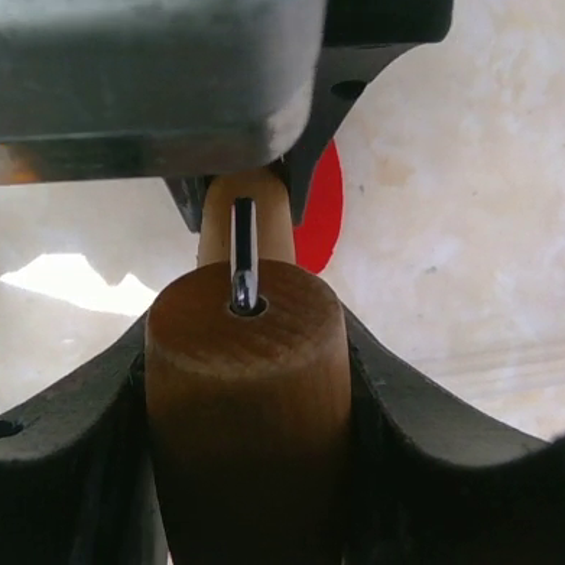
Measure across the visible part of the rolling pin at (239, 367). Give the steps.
Physical span ≈ 3.0 cm
Opposite edges: (145, 367), (348, 367)
Span in pixels = 348 - 145 = 203 px
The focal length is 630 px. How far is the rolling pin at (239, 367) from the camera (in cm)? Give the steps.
Depth = focal length * physical span / span in pixels = 630 * 3.0 / 203 = 9.3 cm
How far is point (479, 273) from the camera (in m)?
0.33
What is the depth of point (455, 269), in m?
0.33
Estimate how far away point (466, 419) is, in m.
0.08
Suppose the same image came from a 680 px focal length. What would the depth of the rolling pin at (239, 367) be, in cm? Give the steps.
Depth = focal length * physical span / span in pixels = 680 * 3.0 / 203 = 10.0 cm
